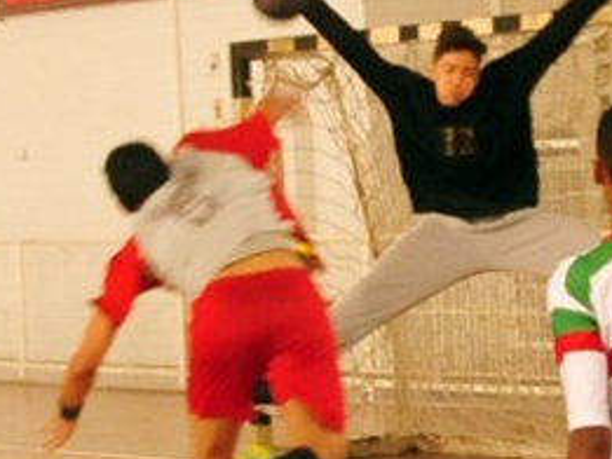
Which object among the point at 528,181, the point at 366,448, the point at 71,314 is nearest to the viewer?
the point at 528,181

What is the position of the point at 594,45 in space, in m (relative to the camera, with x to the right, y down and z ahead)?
(1.42, -0.91, 12.69)

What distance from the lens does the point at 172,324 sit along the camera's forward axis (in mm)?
18690

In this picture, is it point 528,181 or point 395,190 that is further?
point 395,190

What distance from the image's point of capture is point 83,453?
14425 mm

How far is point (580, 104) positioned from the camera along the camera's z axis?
1355 cm

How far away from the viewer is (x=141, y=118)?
19051mm

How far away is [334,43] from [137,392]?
346 inches

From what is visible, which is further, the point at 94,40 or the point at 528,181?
the point at 94,40

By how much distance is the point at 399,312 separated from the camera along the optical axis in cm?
1031

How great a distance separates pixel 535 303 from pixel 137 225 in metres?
6.50

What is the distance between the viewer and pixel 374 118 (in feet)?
44.9

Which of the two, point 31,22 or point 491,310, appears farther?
point 31,22

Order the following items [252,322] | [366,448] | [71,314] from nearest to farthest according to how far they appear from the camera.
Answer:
1. [252,322]
2. [366,448]
3. [71,314]

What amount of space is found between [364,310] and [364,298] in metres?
0.05

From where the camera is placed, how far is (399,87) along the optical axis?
9.83 meters

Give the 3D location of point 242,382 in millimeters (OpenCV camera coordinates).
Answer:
(-197, 480, 8114)

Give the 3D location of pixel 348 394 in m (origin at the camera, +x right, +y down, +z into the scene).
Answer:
(0.24, 0.96, 14.98)

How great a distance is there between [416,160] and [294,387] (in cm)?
199

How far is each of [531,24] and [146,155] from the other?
4016mm

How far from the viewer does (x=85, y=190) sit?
64.6ft

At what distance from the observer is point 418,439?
1345 centimetres

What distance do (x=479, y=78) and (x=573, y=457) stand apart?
5096 millimetres
